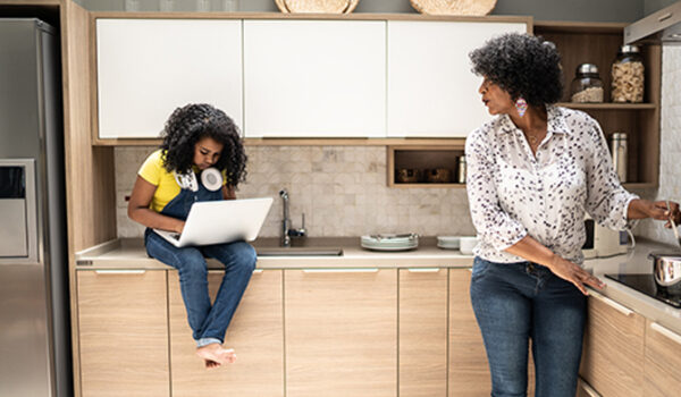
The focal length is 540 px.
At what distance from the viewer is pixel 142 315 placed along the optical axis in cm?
243

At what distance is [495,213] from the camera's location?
1641mm

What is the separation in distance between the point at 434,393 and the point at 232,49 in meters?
1.88

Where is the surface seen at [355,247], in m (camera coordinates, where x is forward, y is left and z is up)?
(2.77, -0.08, -0.26)

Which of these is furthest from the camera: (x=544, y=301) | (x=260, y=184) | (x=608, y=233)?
(x=260, y=184)

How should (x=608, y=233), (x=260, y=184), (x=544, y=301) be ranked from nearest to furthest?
(x=544, y=301)
(x=608, y=233)
(x=260, y=184)

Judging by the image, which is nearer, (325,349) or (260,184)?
(325,349)

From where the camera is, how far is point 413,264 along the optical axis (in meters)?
2.46

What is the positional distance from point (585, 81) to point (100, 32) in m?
2.40

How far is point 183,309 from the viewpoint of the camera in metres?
2.42

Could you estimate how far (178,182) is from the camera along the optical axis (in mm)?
2320

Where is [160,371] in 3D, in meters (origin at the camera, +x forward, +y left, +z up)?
(2.45, 0.82, -0.79)

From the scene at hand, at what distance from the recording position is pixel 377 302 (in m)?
2.46

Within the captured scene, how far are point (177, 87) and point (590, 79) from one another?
81.1 inches

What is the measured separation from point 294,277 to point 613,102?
6.18 feet

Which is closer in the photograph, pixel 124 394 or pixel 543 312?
pixel 543 312

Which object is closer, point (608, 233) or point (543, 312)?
point (543, 312)

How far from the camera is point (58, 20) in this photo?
255 centimetres

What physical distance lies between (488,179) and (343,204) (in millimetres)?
1361

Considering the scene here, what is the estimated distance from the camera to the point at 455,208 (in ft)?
9.88

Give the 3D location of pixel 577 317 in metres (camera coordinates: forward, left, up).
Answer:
(1.71, -0.75, -0.38)

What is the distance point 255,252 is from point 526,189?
1282mm

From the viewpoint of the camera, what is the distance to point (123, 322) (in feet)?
7.98
